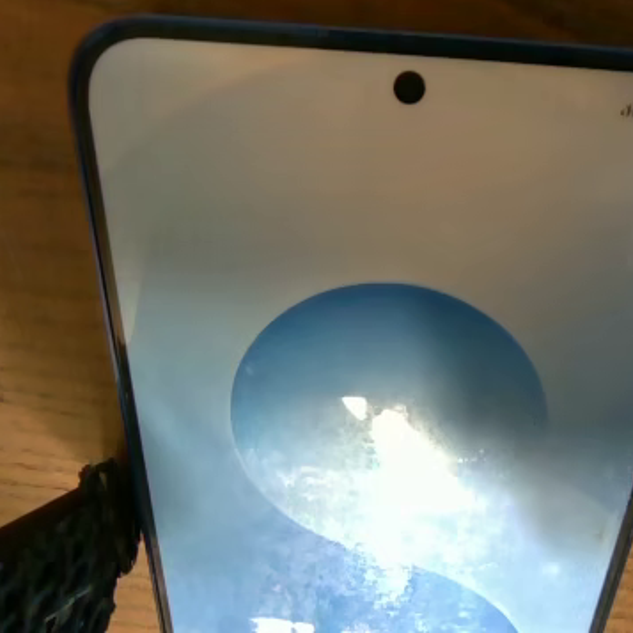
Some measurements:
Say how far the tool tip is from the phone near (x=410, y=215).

Distance is 5 centimeters.

